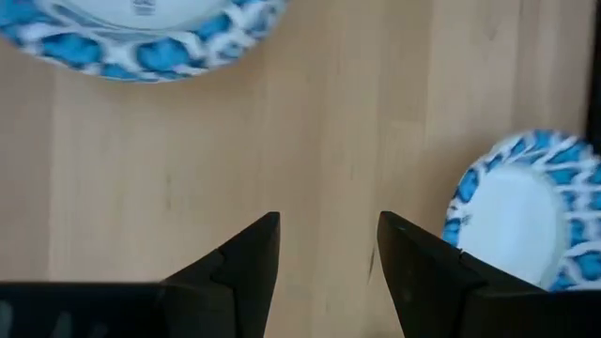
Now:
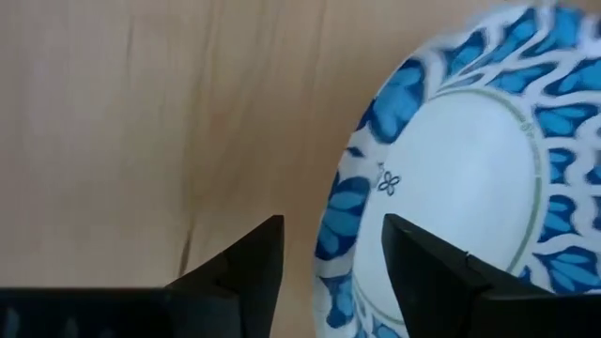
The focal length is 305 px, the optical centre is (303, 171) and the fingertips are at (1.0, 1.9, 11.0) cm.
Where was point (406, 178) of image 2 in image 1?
[475, 216]
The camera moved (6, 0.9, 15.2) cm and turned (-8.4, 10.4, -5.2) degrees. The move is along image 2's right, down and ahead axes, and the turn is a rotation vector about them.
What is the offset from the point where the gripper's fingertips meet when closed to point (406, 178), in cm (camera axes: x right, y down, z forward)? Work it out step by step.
Match in image 1: (475, 216)
Lens distortion: small
Corrected for the turn = (475, 216) rotated by (8.4, -10.4, 5.2) degrees = (404, 181)
Parallax in y = 181 - 178 = 3 px, too small to triangulate
Estimated depth: about 14.0 cm
Right of the camera = (x - centre x) * depth / focal length = (406 - 303) * 14.0 / 305 = 4.7 cm
Down from the camera = (y - centre y) * depth / focal length = (178 - 171) * 14.0 / 305 = 0.3 cm
Offset = (right, down, depth) - fingertips = (4.7, 0.3, 14.0) - (1.0, 1.9, 11.0) = (3.7, -1.6, 3.0) cm
If I closed now, would that point be between the fingertips? no
